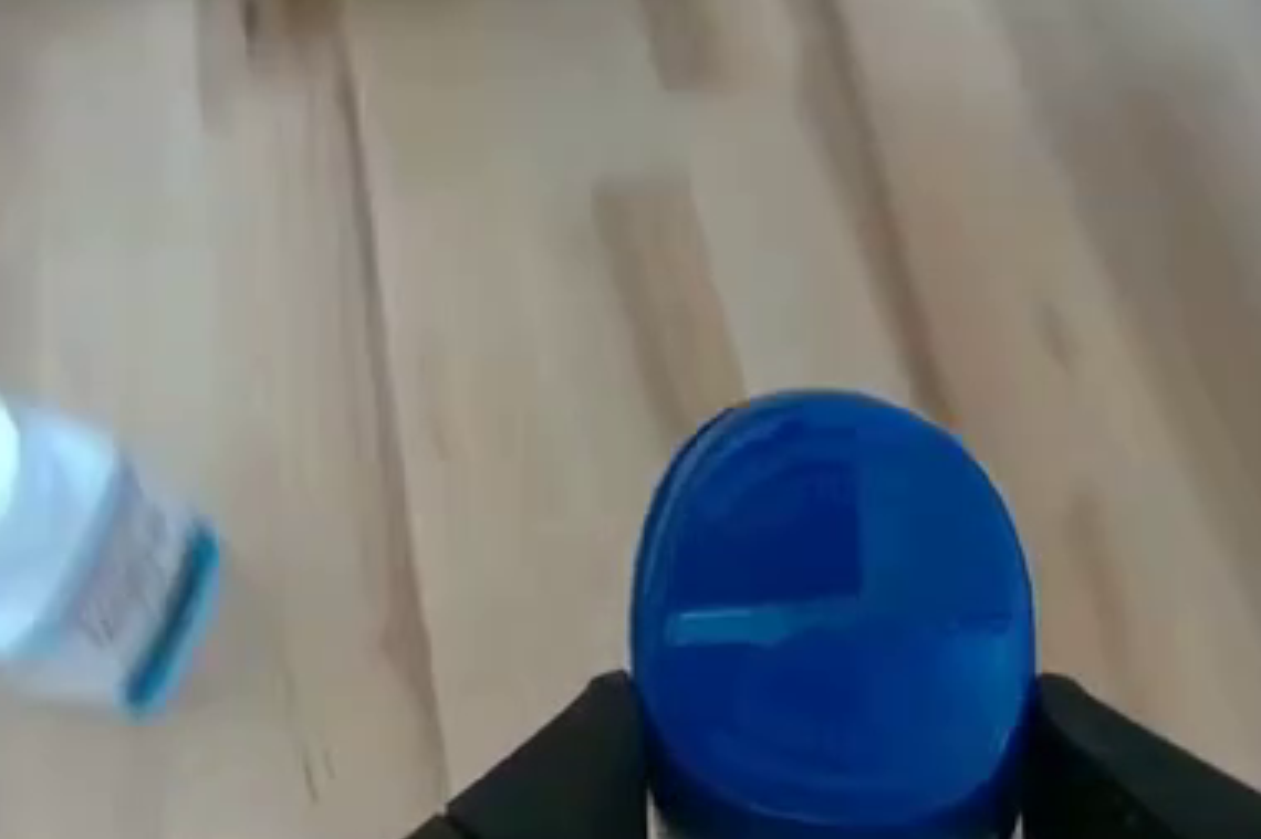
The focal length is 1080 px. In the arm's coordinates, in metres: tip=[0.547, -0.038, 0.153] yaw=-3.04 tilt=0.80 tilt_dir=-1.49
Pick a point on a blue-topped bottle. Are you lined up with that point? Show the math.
Blue-topped bottle: at (831, 711)
Spot straight below the gripper: (851, 716)
Gap right in the picture ≈ -0.004 m
Gap up in the picture ≈ -0.006 m
Picture right, in the arm's axes = (cos(yaw), sin(yaw)) = (cos(-3.04), sin(-3.04)) = (-0.995, -0.101)
Picture up, in the arm's axes = (-sin(yaw), cos(yaw)) = (0.101, -0.995)
Move = gap right × picture right + gap up × picture up = -0.004 × (-0.995, -0.101) + (-0.006) × (0.101, -0.995) = (0.003, 0.006) m
Target = tip + move = (0.547, -0.038) + (0.003, 0.006) = (0.550, -0.032) m
Distance to move = √(0.003² + 0.006²) = 0.007 m
Lined up (within 0.02 m)? 0.007 < 0.02, so yes
